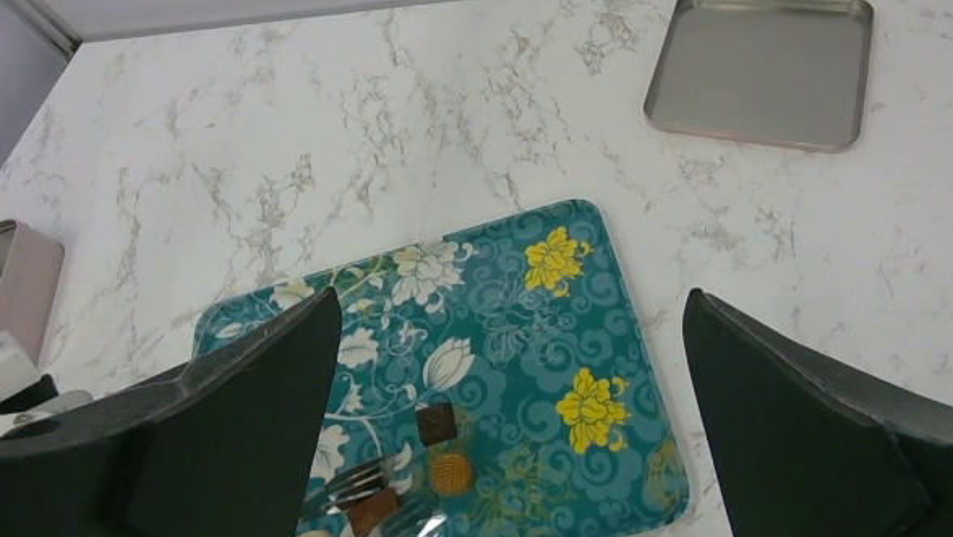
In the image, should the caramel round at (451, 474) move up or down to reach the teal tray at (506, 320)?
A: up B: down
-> A
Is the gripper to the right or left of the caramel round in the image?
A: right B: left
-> A
